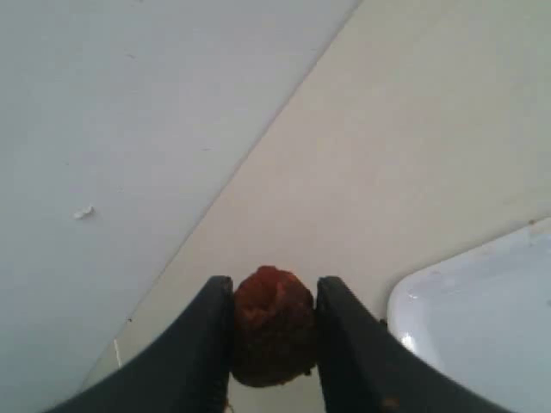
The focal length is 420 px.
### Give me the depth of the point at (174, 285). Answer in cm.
54.6 cm

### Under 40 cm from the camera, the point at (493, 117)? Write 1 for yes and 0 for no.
1

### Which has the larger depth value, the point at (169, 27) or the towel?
towel not found

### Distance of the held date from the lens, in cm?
10.6 cm

